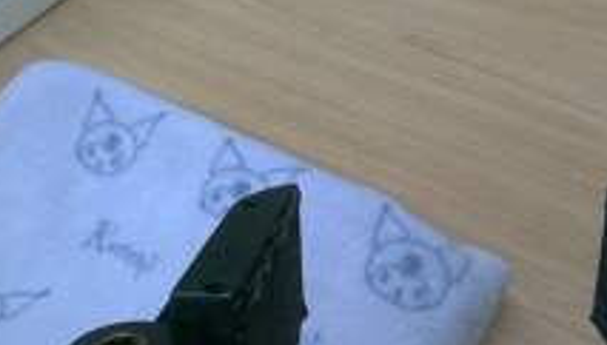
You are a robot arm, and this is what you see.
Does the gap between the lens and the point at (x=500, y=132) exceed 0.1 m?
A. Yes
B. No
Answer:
A. Yes
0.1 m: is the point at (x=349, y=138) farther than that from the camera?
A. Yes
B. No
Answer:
A. Yes
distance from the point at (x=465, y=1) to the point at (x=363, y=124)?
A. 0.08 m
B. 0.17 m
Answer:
A. 0.08 m
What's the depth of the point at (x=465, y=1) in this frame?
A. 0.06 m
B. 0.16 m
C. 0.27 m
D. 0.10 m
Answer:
C. 0.27 m
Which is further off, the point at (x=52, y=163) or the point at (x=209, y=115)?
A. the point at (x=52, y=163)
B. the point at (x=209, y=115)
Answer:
B. the point at (x=209, y=115)
